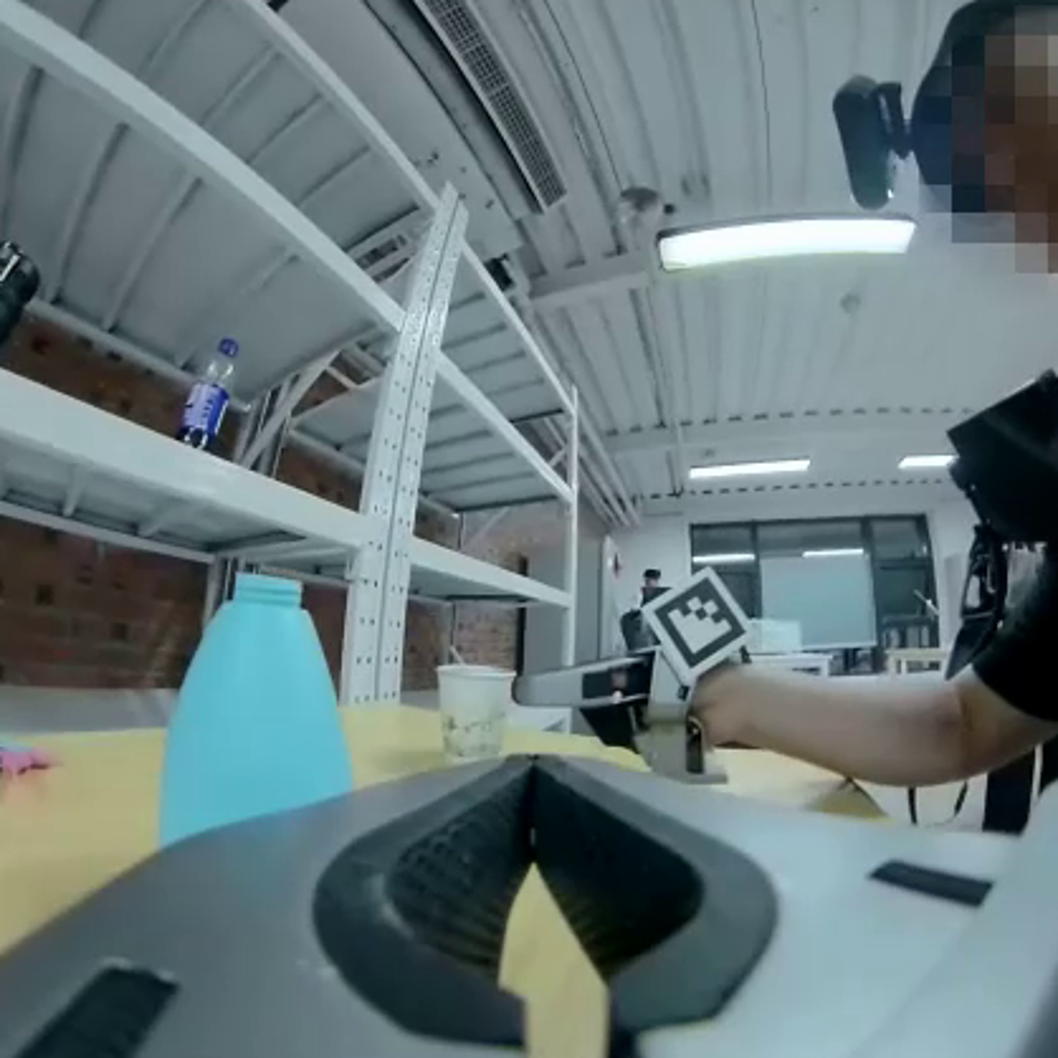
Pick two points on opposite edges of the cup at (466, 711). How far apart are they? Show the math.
Real size ≈ 5.8 cm
Endpoints: (441, 711), (504, 711)
Apparent size = 504 - 441 = 63 px
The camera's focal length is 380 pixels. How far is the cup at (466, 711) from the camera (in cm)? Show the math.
Distance = focal length · real size / apparent size = 380 · 5.8 / 63 = 35.0 cm
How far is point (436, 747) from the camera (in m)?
0.373
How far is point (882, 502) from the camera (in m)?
4.016
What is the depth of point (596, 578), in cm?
234.0
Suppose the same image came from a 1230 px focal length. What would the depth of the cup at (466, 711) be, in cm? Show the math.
Distance = focal length · real size / apparent size = 1230 · 5.8 / 63 = 113.2 cm
